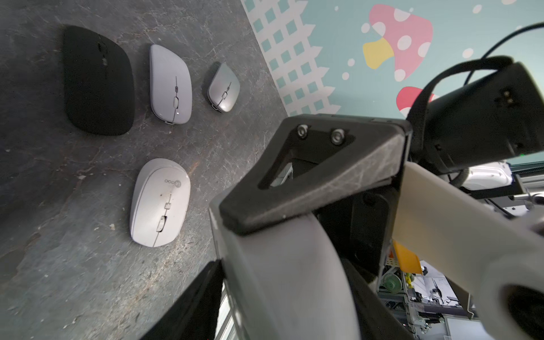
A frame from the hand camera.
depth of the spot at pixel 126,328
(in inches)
7.5 in
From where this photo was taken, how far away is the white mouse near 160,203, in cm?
21.6 cm
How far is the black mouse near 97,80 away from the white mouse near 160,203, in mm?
135 mm
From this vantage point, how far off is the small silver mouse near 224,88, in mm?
365 mm
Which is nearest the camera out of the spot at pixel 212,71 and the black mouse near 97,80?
the black mouse near 97,80
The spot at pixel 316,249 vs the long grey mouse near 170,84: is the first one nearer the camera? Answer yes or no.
yes
